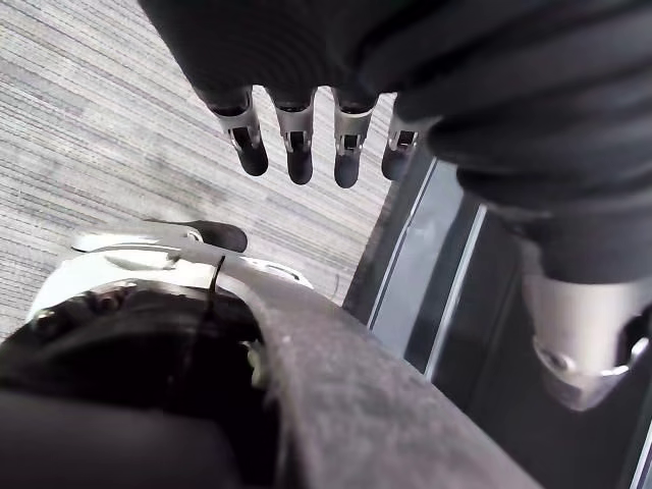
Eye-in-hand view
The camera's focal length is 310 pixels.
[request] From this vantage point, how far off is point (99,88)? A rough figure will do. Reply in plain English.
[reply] The camera is 19 inches from point (99,88).
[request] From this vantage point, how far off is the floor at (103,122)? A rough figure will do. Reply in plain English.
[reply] The camera is 20 inches from the floor at (103,122).
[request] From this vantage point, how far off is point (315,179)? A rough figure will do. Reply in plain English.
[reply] The camera is 26 inches from point (315,179).
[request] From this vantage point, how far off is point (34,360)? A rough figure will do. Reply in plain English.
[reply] The camera is 4 inches from point (34,360).
